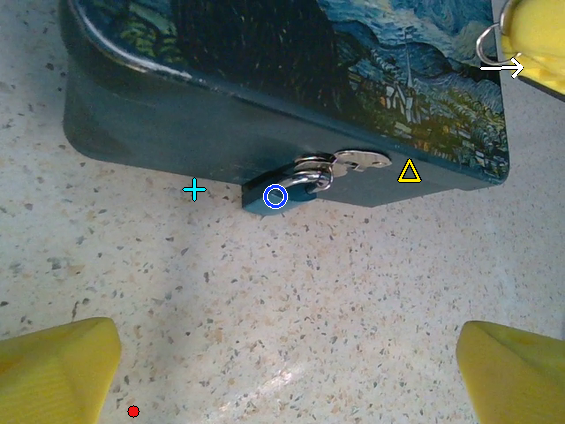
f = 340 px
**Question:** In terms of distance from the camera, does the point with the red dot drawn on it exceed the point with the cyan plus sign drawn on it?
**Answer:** no

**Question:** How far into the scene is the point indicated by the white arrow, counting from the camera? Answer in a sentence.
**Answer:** The picture puts the point indicated by the white arrow at a depth of 13.3 cm.

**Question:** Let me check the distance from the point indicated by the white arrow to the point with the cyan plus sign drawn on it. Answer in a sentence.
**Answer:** A string stretched from the point indicated by the white arrow to the point with the cyan plus sign drawn on it would measure 14.0 cm.

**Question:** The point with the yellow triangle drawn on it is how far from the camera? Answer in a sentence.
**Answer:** Along the camera's viewing axis, the point with the yellow triangle drawn on it is 12.9 cm out.

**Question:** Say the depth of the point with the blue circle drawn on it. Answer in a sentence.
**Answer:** The point with the blue circle drawn on it has a depth from the camera of 13.9 cm.

